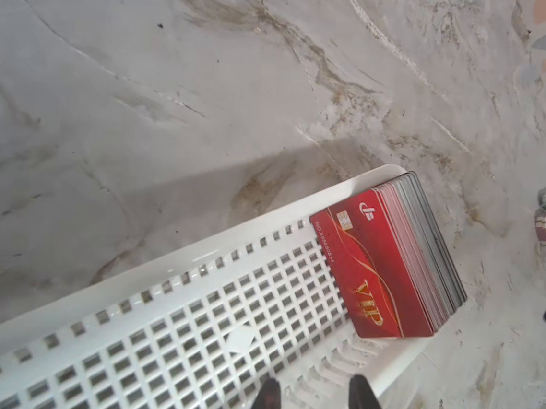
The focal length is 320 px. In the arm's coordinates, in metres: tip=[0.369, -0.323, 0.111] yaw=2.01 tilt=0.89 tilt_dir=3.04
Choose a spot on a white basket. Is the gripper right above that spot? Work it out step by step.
White basket: at (104, 390)
Spot straight below the gripper: (217, 361)
Error right in the picture ≈ -0.049 m
Error up in the picture ≈ -0.007 m
Picture right, in the arm's axes = (cos(yaw), sin(yaw)) = (cos(2.01), sin(2.01)) = (-0.425, 0.905)
Picture up, in the arm's axes = (-sin(yaw), cos(yaw)) = (-0.905, -0.425)
Move = error right * picture right + error up * picture up = -0.049 * (-0.425, 0.905) + (-0.007) * (-0.905, -0.425) = (0.027, -0.041) m
New position = tip + move = (0.369, -0.323) + (0.027, -0.041) = (0.396, -0.364) m
Length of the move = sqrt(0.027^2 + (-0.041)^2) = 0.049 m
Lined up (within 0.02 m)? 0.049 >= 0.02, so no
